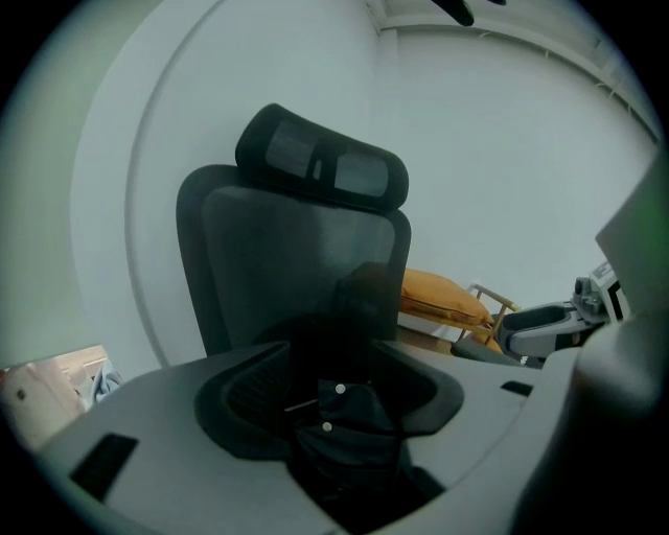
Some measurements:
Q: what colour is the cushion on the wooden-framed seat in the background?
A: orange-yellow
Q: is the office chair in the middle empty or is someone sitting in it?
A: empty, nobody's sitting in it
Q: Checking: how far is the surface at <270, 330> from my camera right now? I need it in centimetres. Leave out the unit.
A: 27.7
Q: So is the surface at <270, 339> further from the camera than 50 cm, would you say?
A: nope
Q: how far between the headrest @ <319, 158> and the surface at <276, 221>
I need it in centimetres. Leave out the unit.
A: 16.7
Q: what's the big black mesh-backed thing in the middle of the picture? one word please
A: chair
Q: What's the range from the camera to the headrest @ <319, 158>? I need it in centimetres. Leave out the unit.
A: 29.9
